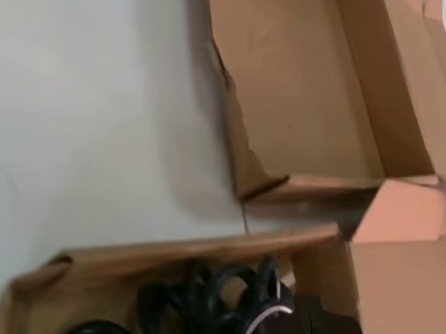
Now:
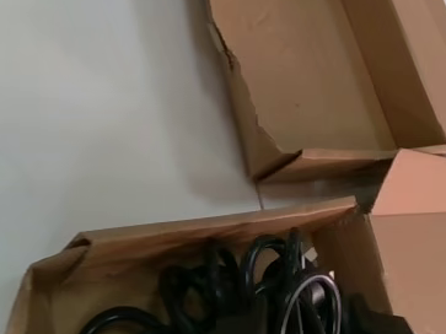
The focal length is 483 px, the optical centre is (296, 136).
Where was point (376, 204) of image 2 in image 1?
[358, 233]
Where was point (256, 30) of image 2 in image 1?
[255, 47]
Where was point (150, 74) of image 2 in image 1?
[146, 86]
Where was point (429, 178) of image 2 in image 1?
[412, 208]
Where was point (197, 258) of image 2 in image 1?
[177, 275]
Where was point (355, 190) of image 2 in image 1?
[340, 214]
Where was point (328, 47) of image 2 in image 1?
[325, 68]
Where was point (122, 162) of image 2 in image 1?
[111, 174]
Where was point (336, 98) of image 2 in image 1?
[328, 120]
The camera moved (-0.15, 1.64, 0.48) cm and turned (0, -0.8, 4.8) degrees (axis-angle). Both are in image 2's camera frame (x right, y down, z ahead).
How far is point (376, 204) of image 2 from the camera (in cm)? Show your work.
Match in image 1: (358, 233)
Lens distortion: small
With the camera's turn undone = (358, 233) rotated by (0, 0.8, -4.8) degrees = (373, 227)
Disparity in y = 227 - 204 = 23 px
Pixels from centre = 227 - 136 = 91 px
Depth = (focal length * move down - pixels from centre * move ahead) / disparity = (483 * 1.64 - 91 * 0.48) / 23 = (792.12 - 43.68) / 23 = 748.44 / 23 = 32.5 cm
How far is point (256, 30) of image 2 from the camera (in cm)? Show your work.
Match in image 1: (255, 47)
Lens distortion: small
With the camera's turn undone = (255, 47) rotated by (0, 0.8, -4.8) degrees = (254, 51)
Disparity in y = 51 - 30 = 21 px
Pixels from centre = 51 - 136 = -85 px
Depth = (focal length * move down - pixels from centre * move ahead) / disparity = (483 * 1.64 - (-85) * 0.48) / 21 = (792.12 - (-40.8)) / 21 = 832.92 / 21 = 39.7 cm
